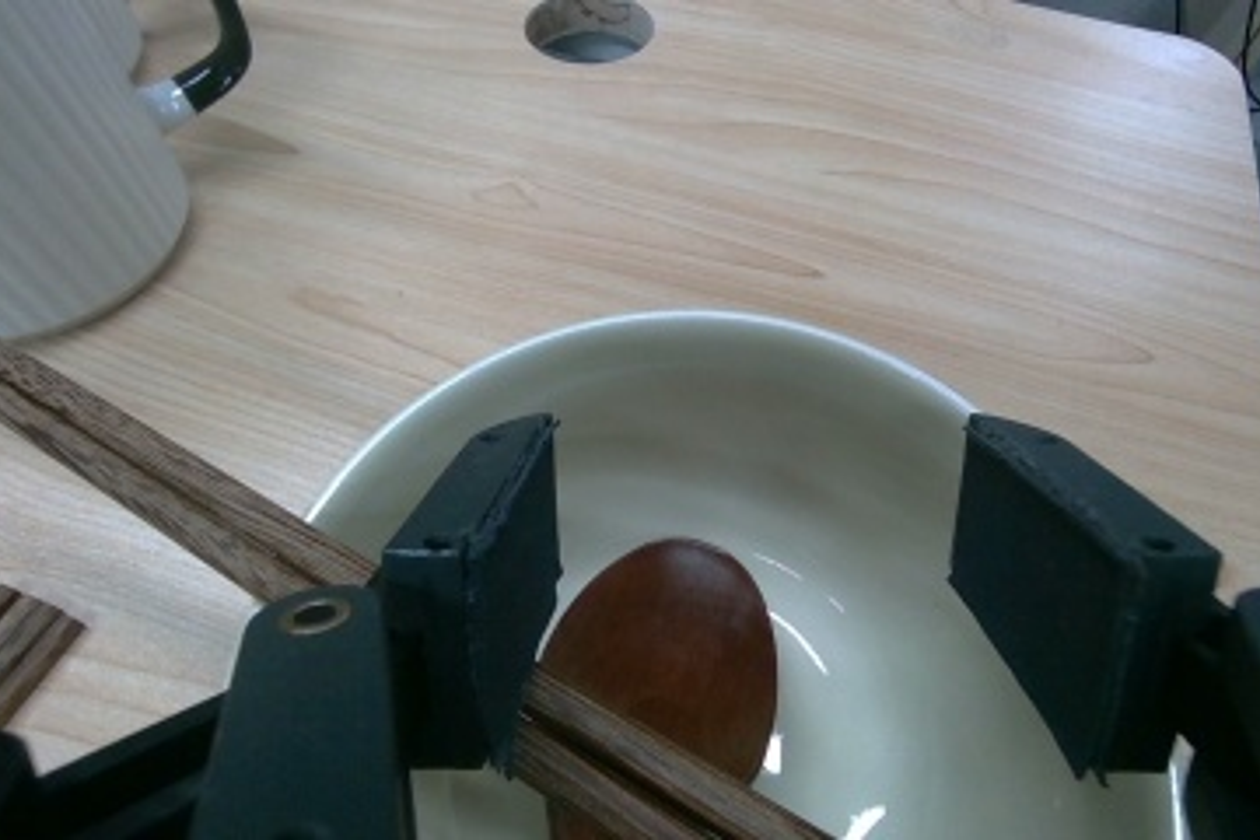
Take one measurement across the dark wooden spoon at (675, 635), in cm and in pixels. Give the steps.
Real size ≈ 3.9 cm
Opposite edges: (590, 588), (774, 689)
Size in pixels = sqrt((774 - 590)^2 + (689 - 588)^2) = 210 px
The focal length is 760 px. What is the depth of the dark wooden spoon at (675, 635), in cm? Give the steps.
Depth = focal length * real size / size in pixels = 760 * 3.9 / 210 = 14.1 cm
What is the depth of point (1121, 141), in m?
0.269
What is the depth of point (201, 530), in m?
0.095
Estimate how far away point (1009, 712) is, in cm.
11.0
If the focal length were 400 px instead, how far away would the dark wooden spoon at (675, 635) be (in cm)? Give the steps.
Depth = focal length * real size / size in pixels = 400 * 3.9 / 210 = 7.4 cm
